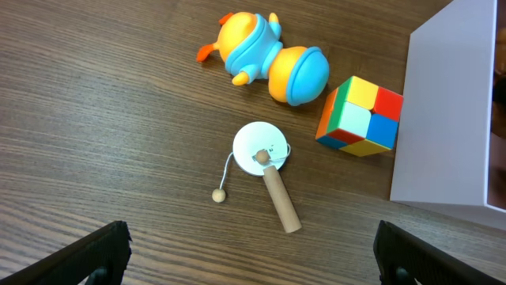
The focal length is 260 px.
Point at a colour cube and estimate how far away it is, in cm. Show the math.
Position in the image: (359, 123)
Edge pixels: (325, 105), (396, 129)
Size in pixels = √((396 − 325)² + (129 − 105)²) = 75 px
Physical size ≈ 6.5 cm
Distance = focal length × physical size / size in pixels = 260 × 6.5 / 75 = 22.5 cm
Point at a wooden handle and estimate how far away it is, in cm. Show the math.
Position in the image: (283, 205)
Edge pixels: (267, 167), (294, 230)
Size in pixels = √((294 − 267)² + (230 − 167)²) = 69 px
Physical size ≈ 5.8 cm
Distance = focal length × physical size / size in pixels = 260 × 5.8 / 69 = 21.9 cm
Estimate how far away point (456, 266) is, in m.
0.06
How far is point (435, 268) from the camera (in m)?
0.06
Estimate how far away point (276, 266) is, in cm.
22.7
